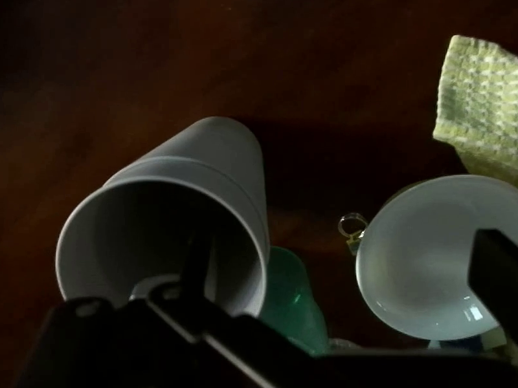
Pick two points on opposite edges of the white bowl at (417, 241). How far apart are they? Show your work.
Real span ≈ 13.5 cm
Edge pixels: (389, 324), (510, 185)
Apparent span = √((510 - 389)² + (324 - 185)²) = 184 px
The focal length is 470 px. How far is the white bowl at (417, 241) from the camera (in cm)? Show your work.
Depth = focal length × real span / apparent span = 470 × 13.5 / 184 = 34.5 cm
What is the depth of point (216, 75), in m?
0.36
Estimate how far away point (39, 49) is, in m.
0.36
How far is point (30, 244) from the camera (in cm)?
41.9
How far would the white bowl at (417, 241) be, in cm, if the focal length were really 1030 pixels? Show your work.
Depth = focal length × real span / apparent span = 1030 × 13.5 / 184 = 75.6 cm
